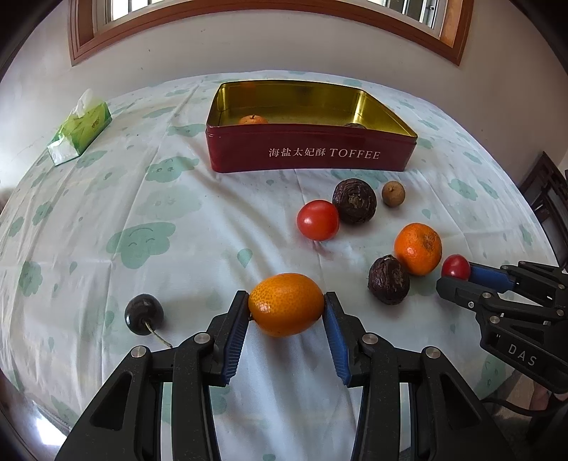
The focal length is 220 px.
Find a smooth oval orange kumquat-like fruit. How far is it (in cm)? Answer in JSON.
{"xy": [285, 304], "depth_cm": 10.3}
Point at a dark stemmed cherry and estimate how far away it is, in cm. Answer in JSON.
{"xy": [143, 314], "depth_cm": 10.6}
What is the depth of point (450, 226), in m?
0.19
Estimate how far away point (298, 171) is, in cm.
21.6
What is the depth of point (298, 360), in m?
0.12
